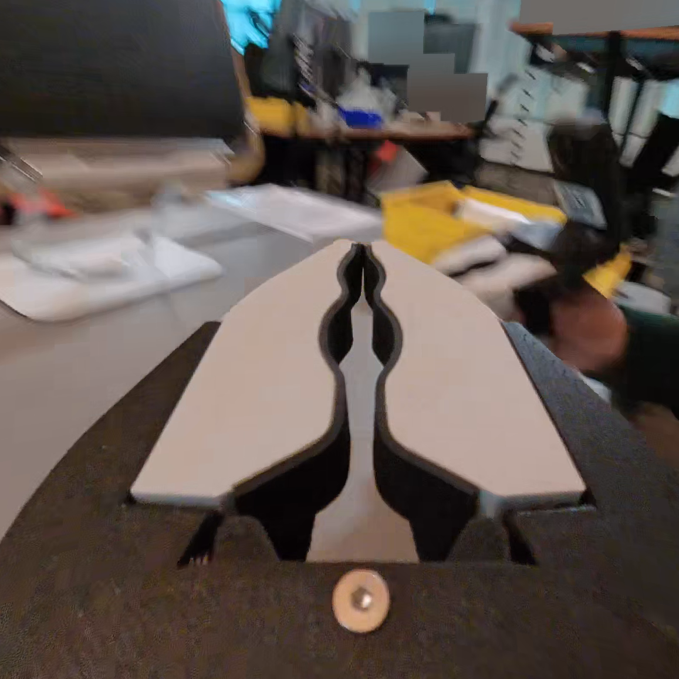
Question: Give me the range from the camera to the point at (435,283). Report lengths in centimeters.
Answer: around 10.4 centimeters

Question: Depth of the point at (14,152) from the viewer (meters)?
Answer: around 0.386 meters

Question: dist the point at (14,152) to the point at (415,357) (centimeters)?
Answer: around 43.7 centimeters

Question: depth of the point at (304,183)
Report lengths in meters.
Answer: around 3.110 meters

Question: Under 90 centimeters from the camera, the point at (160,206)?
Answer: yes

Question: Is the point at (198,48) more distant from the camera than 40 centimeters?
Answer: yes

